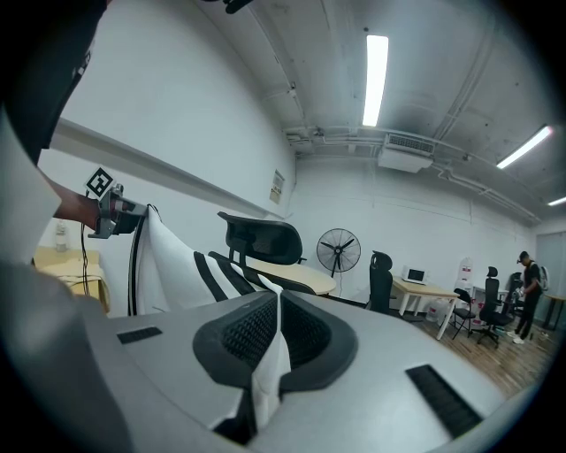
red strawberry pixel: Not in the image.
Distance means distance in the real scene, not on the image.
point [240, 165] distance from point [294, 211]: 1.73 m.
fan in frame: Yes.
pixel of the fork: Not in frame.
